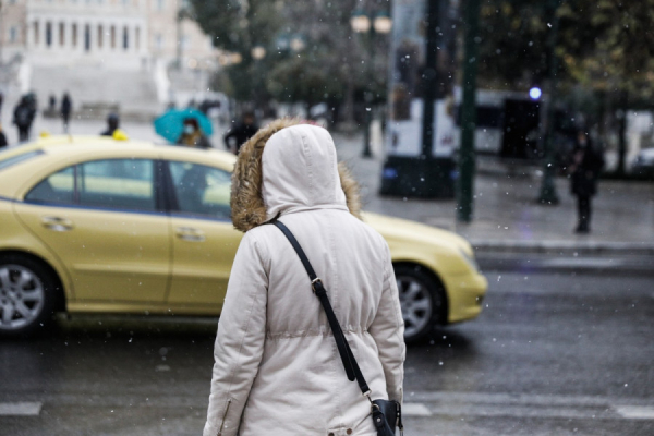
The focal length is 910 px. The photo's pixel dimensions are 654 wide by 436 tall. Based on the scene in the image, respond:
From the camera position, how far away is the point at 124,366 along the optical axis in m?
5.92

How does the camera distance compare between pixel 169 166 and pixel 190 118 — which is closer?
pixel 169 166

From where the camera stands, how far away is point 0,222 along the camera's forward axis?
6254 millimetres

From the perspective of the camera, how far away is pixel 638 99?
31859 millimetres

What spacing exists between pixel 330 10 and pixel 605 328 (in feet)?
116

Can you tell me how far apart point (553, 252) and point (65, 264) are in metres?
8.02

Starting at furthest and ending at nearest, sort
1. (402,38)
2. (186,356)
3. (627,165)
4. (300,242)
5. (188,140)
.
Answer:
1. (627,165)
2. (402,38)
3. (188,140)
4. (186,356)
5. (300,242)

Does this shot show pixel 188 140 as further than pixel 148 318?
Yes

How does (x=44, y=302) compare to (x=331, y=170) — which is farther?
(x=44, y=302)

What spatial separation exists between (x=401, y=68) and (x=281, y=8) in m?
26.6

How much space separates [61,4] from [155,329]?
30.8 meters

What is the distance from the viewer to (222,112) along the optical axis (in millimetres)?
54062

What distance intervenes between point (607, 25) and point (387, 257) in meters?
19.5

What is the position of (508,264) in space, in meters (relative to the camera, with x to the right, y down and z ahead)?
(2.26, 0.58, 11.35)

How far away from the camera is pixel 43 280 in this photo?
630 cm

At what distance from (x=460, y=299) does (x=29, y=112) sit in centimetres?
2197

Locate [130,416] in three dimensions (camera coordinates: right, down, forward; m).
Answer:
(-1.08, 1.09, 4.98)

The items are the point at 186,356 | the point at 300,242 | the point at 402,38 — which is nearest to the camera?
the point at 300,242

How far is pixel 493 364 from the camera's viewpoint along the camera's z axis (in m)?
6.37

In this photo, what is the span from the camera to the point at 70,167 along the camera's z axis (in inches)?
258

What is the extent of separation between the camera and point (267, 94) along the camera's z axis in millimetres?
53031

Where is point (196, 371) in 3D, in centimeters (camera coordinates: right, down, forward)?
(-84, 99, 589)

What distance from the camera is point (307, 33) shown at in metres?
39.9
